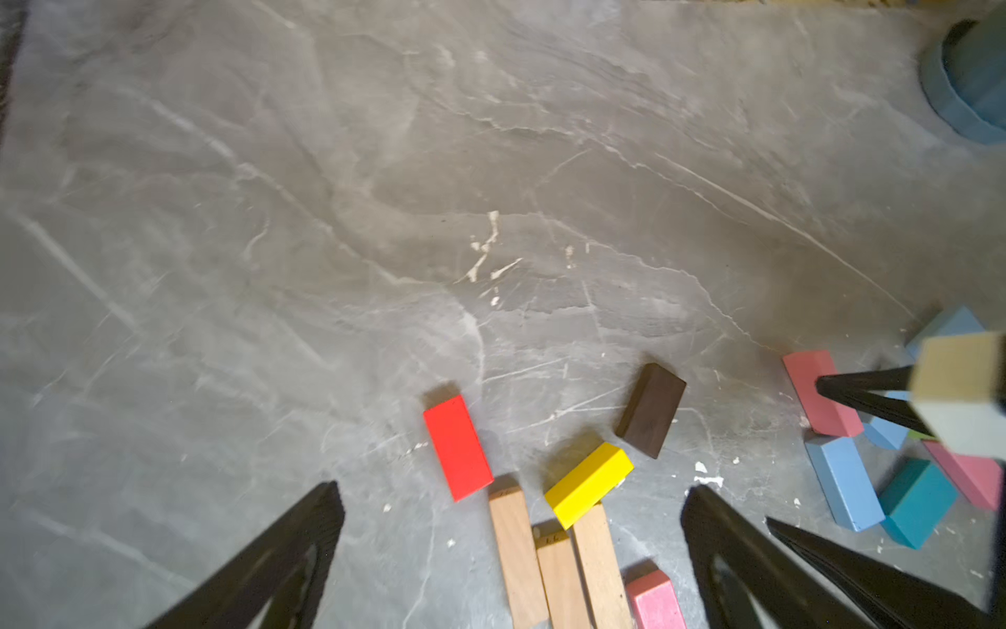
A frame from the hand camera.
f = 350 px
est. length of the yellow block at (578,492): 6.0 centimetres.
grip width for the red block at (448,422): 2.9 centimetres.
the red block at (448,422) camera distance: 24.5 centimetres.
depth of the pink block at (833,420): 26.8 centimetres.
